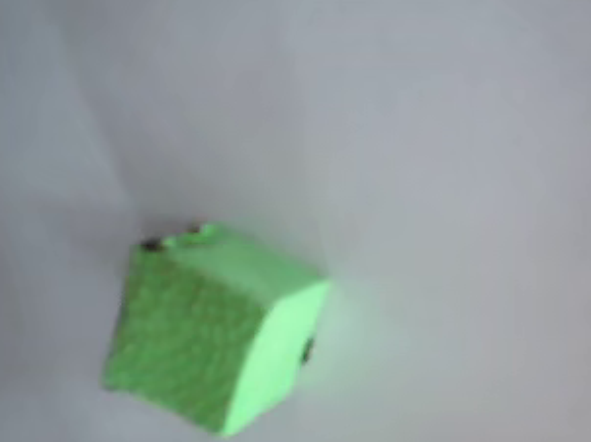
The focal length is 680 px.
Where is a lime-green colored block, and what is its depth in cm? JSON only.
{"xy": [220, 311], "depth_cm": 12.8}
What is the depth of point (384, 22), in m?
0.136
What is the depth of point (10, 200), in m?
0.180
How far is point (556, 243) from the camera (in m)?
0.132
